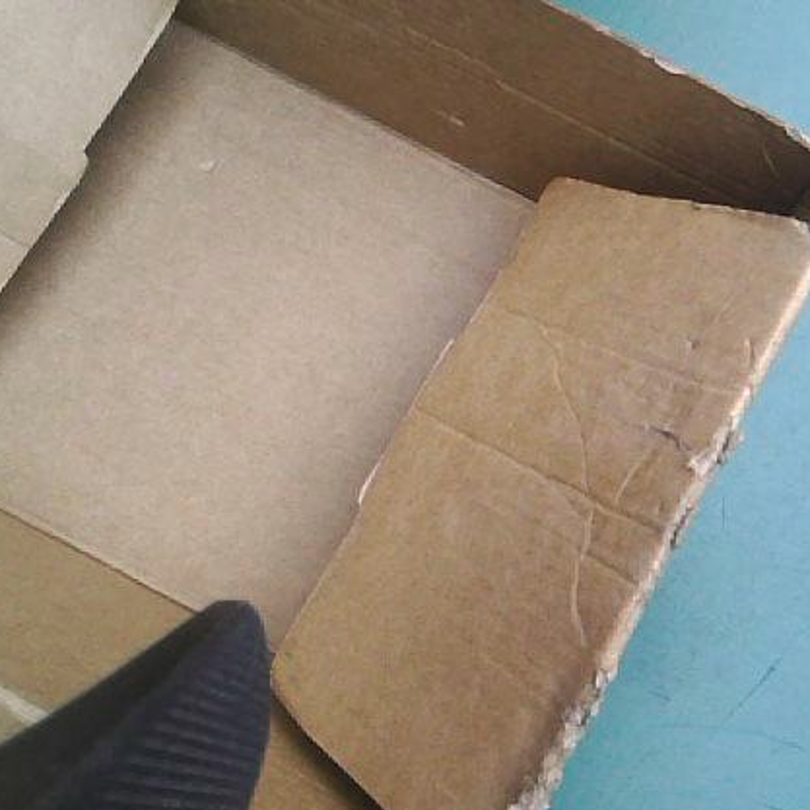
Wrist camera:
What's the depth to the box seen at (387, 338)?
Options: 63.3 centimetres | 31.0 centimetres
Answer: 31.0 centimetres
